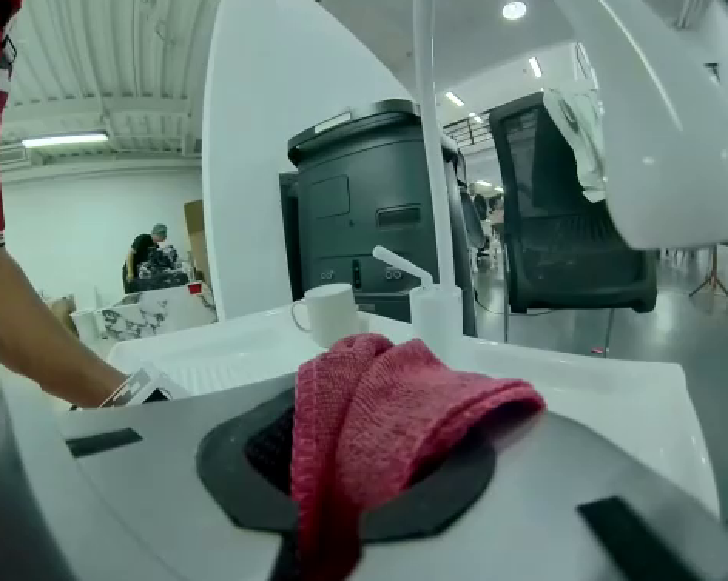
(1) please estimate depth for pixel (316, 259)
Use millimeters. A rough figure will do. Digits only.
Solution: 780
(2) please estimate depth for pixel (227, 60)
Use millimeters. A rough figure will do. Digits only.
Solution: 506
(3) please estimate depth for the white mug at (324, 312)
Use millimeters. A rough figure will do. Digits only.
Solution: 378
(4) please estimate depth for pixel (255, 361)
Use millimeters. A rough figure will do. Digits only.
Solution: 414
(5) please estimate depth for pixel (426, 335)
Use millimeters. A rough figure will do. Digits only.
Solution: 245
